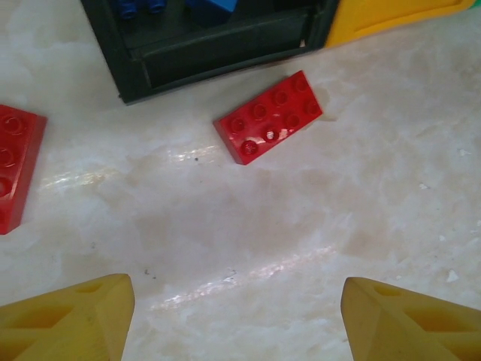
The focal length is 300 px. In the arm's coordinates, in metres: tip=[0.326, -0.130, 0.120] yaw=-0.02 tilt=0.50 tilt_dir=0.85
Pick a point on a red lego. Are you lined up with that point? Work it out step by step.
Red lego: at (264, 122)
Spot straight below the gripper: (184, 222)
Gap right in the picture ~ 0.047 m
Gap up in the picture ~ 0.064 m
Picture right, in the arm's axes = (cos(yaw), sin(yaw)) = (cos(-0.02), sin(-0.02)) = (1.000, -0.020)
Picture up, in the arm's axes = (-sin(yaw), cos(yaw)) = (0.020, 1.000)
Move = gap right * picture right + gap up * picture up = 0.047 * (1.000, -0.020) + 0.064 * (0.020, 1.000) = (0.048, 0.063) m
Target = tip + move = (0.326, -0.130) + (0.048, 0.063) = (0.374, -0.067) m
Distance to move = sqrt(0.048**2 + 0.063**2) = 0.079 m
Lined up (within 0.02 m)? 0.079 >= 0.02, so no
